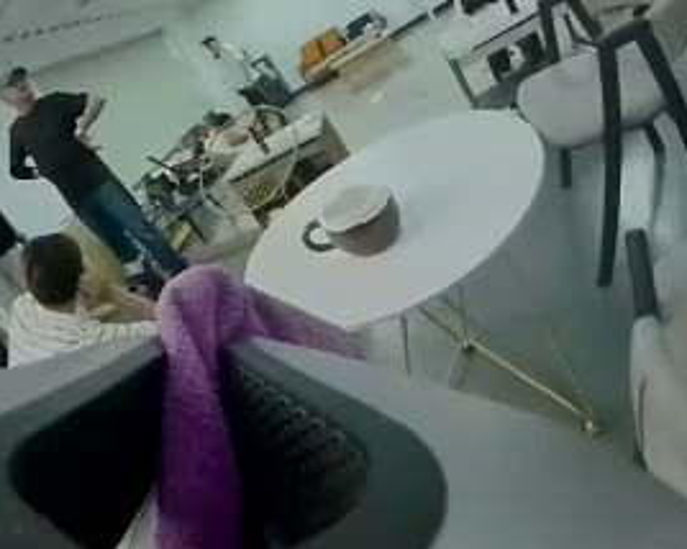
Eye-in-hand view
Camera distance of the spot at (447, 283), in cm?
approx. 40.7 centimeters
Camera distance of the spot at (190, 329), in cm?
approx. 10.4 centimeters
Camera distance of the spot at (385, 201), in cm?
approx. 48.0 centimeters
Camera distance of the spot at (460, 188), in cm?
approx. 50.3 centimeters
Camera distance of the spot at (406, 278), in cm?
approx. 44.5 centimeters
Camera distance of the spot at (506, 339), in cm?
approx. 108.4 centimeters
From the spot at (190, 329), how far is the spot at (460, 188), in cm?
approx. 45.7 centimeters
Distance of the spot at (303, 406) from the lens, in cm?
approx. 8.6 centimeters
